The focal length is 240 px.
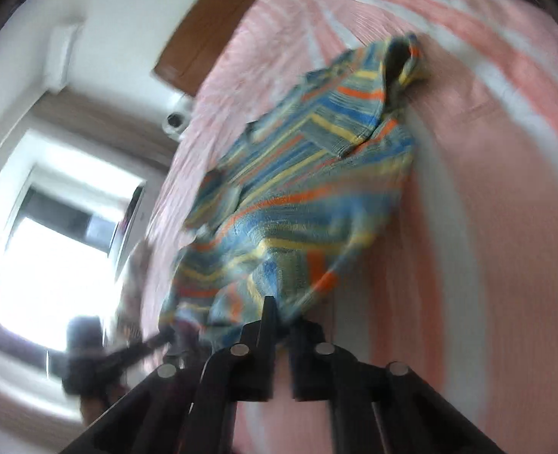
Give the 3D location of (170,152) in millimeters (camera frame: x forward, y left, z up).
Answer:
(2316, 1186, 841)

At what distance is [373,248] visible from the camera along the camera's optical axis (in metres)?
0.152

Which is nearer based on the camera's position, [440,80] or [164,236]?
[440,80]

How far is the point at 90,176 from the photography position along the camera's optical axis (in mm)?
2029

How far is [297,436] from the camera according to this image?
0.410 feet

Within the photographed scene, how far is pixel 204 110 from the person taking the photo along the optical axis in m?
1.130

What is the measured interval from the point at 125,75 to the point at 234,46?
1154 millimetres

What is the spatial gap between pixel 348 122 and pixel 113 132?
2.552m

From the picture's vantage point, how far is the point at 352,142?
0.203 metres

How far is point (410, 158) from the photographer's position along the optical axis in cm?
15.0

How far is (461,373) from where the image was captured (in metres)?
0.075

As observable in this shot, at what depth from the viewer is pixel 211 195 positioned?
41.4 centimetres

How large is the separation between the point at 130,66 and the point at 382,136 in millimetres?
2308

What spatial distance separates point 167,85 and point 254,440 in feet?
7.517

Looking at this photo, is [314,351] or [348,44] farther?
[348,44]

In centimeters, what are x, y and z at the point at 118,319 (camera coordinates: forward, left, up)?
(63.1, 55.9, -30.9)

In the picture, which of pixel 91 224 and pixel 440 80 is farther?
pixel 91 224
